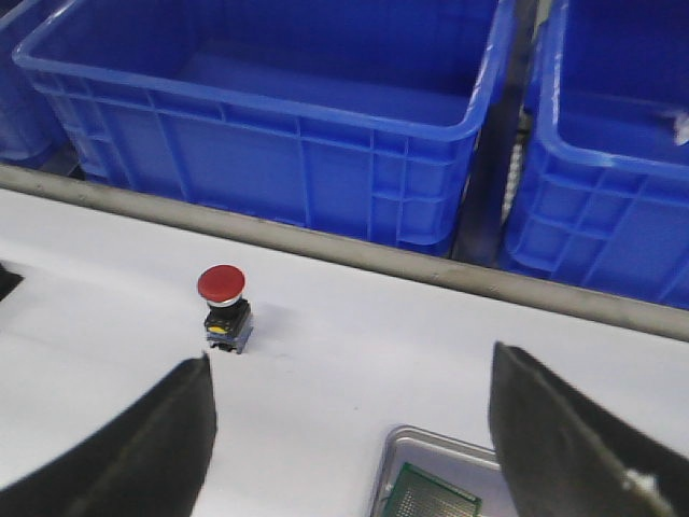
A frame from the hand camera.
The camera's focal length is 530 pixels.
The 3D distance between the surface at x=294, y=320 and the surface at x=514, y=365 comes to 40.3 centimeters.
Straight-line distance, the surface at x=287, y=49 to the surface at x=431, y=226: 38.9 centimeters.
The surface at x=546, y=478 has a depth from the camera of 8.9 centimeters.
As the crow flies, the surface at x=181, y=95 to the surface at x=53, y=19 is 18.5 centimeters.
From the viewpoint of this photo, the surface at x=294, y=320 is 49.4 centimeters away.
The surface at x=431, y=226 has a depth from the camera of 49.6 centimeters.
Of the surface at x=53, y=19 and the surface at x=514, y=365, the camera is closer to the surface at x=514, y=365.
